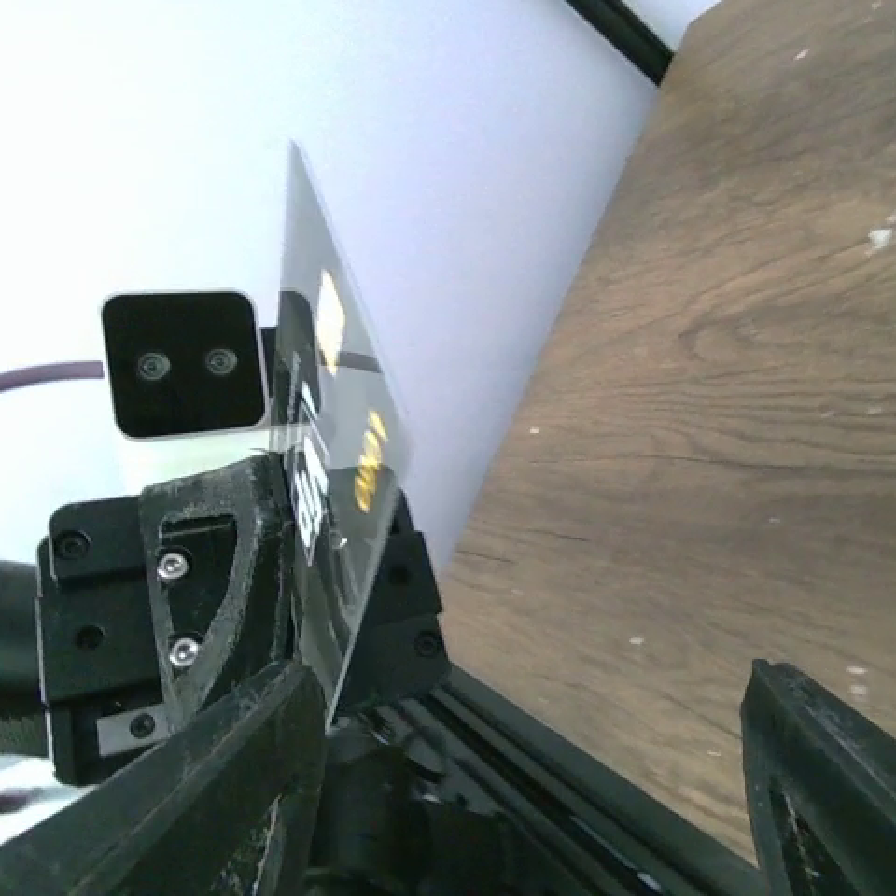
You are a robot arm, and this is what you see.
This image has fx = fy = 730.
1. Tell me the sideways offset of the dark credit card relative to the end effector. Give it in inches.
left by 1.0in
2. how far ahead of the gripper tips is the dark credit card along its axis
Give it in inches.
around 0.5in
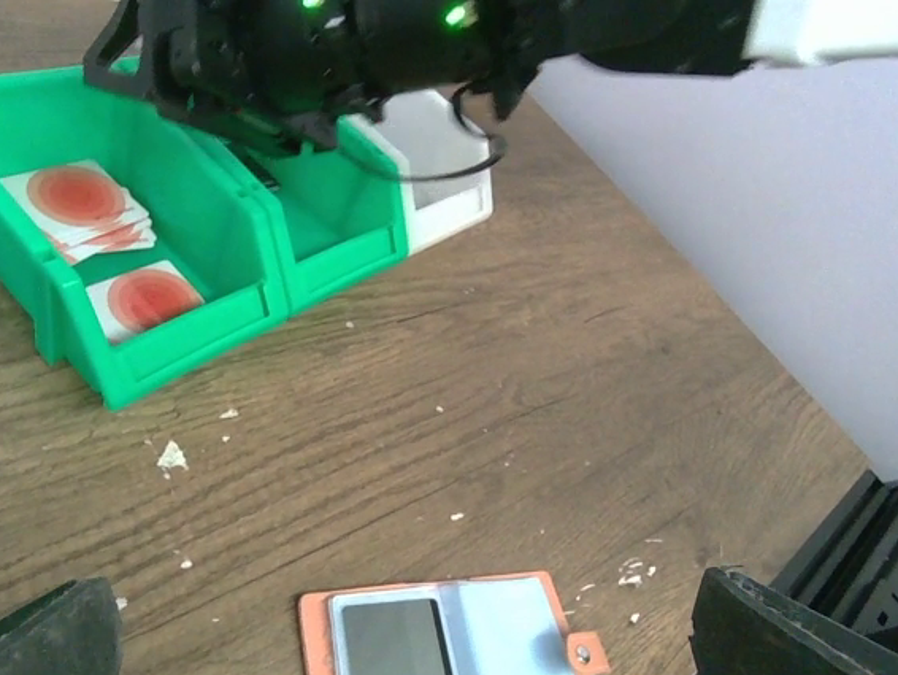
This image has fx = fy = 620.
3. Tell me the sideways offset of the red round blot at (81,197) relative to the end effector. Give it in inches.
left by 7.8in
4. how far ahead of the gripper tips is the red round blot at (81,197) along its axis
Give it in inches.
around 12.6in
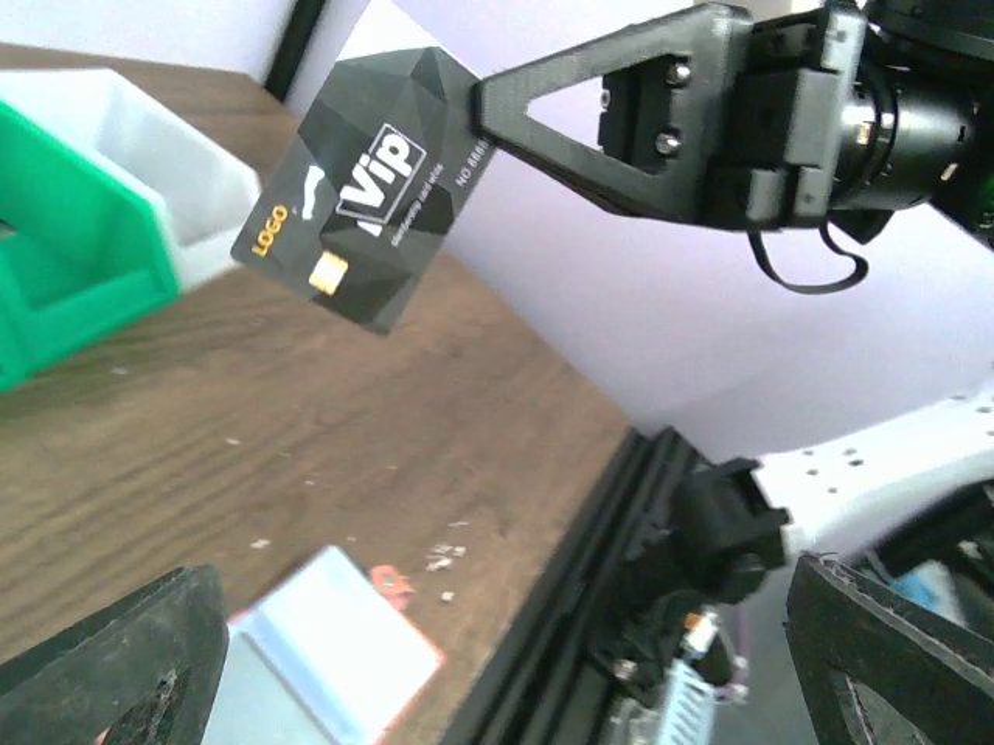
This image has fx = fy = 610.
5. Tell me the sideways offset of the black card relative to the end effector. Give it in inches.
left by 1.4in
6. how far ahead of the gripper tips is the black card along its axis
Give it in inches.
around 4.6in
